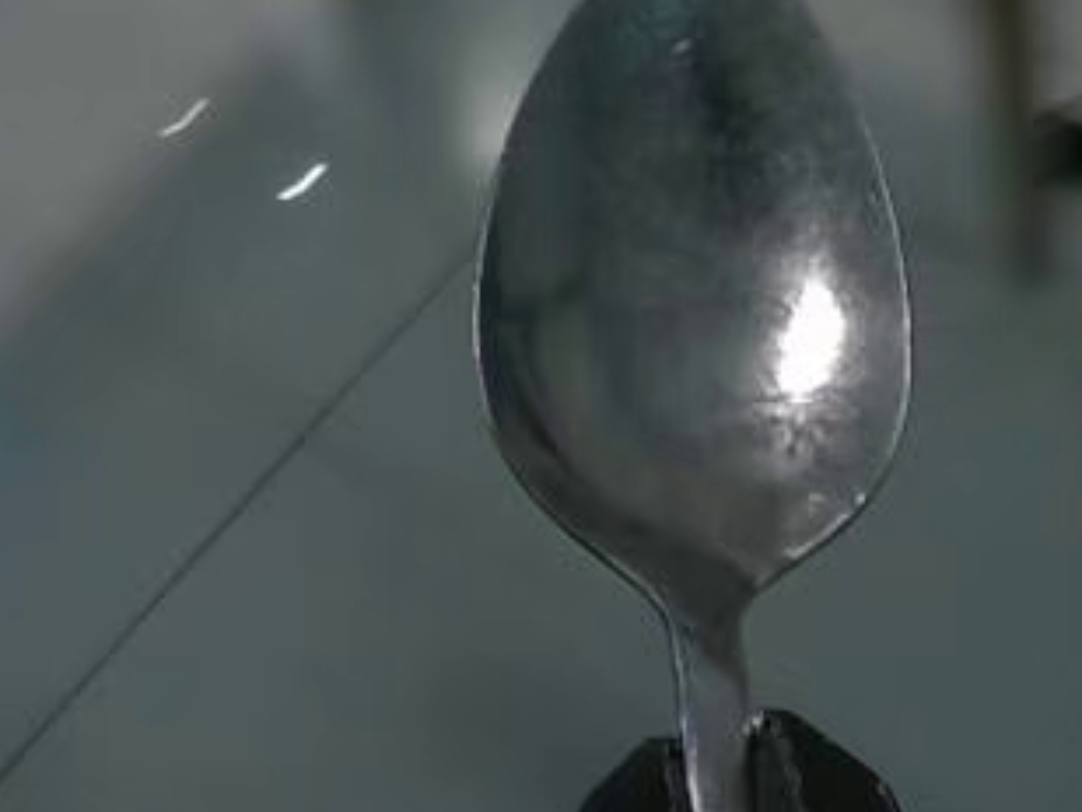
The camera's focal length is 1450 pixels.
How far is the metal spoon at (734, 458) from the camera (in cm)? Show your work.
Actual size ~ 3.2 cm
Endpoints: (529, 490), (902, 432)
Size in the image = sqrt((902 - 529)**2 + (490 - 432)**2) = 377 px
Depth = focal length * actual size / size in the image = 1450 * 3.2 / 377 = 12.3 cm
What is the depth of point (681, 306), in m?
0.122
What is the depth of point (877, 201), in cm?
12.7
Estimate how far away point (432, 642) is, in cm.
85.0
